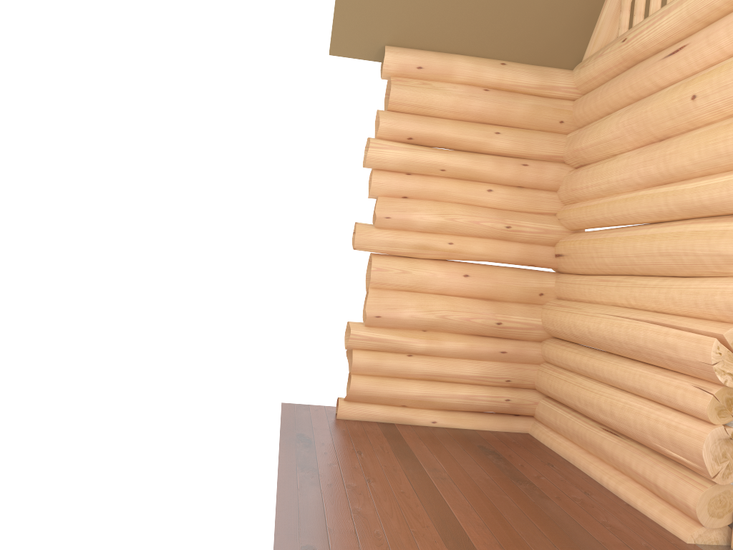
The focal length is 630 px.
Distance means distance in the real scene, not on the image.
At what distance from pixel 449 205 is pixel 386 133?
3.67 ft

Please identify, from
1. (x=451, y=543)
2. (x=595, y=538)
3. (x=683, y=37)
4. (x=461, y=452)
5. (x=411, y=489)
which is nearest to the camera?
(x=451, y=543)

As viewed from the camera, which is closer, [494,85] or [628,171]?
[628,171]

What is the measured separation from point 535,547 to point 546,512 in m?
0.75

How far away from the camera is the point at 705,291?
4892 millimetres

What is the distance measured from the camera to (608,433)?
6097mm

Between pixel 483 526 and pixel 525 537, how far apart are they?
295 millimetres

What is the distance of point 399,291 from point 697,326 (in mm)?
3418

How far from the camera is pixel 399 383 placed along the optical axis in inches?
294

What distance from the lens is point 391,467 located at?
18.9 ft

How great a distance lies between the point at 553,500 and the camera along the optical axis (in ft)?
17.4

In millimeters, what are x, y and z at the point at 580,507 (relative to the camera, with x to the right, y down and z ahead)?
(1750, 1896, 5182)

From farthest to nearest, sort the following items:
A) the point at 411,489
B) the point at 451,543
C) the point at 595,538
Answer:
1. the point at 411,489
2. the point at 595,538
3. the point at 451,543

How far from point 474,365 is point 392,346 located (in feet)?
3.37

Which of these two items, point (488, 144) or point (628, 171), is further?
point (488, 144)

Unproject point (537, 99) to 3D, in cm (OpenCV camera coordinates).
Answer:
(203, -209, 755)

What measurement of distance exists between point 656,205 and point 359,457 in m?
3.52

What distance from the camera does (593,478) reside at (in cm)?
602

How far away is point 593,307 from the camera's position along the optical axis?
6566 mm

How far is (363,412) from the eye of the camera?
24.4 ft

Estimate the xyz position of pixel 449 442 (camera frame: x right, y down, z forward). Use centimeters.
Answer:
(90, 180, 682)

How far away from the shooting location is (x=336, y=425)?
7117 mm
